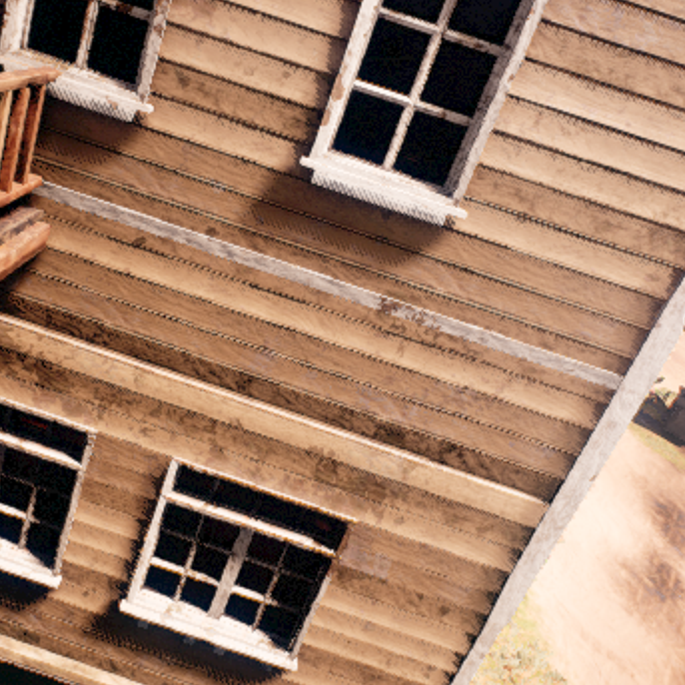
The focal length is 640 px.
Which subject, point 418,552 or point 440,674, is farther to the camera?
point 440,674

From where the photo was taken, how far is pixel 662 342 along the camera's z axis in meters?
4.32

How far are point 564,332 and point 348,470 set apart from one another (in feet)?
5.76

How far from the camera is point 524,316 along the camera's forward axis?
4259mm

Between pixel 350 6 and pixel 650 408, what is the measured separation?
16.8 m

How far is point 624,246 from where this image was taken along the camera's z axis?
13.2ft

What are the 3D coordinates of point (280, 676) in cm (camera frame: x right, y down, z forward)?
(-56, 263, 577)

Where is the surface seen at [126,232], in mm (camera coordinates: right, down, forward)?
(-1418, -723, 3989)

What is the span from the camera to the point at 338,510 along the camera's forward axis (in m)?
4.99

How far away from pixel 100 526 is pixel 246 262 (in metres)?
2.52

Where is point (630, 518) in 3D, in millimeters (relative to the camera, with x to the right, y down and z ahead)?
(5102, 2995, 13185)

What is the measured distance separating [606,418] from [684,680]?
24.4 feet

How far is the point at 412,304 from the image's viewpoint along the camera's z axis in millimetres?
4229

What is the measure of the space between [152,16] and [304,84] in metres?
0.99

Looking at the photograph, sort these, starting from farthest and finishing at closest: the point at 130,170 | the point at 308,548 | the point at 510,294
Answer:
the point at 308,548
the point at 510,294
the point at 130,170

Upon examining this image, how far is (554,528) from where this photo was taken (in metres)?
5.01

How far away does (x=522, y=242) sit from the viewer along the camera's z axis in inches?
159

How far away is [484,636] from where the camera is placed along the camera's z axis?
18.0ft

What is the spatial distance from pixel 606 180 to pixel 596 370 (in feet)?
4.08

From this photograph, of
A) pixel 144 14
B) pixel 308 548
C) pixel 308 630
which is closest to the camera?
pixel 144 14

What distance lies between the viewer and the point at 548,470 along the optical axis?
4.80 m

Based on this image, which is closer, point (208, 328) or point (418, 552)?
point (208, 328)

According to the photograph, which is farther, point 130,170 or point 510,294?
point 510,294
